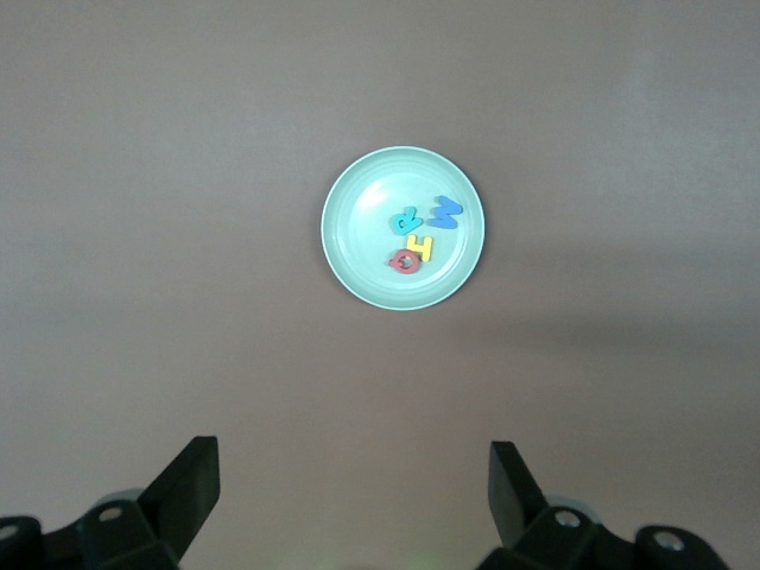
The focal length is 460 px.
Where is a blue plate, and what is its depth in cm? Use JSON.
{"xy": [401, 214], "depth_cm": 57.4}
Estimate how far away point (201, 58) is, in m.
0.563
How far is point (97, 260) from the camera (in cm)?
62.3
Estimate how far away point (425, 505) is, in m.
0.657
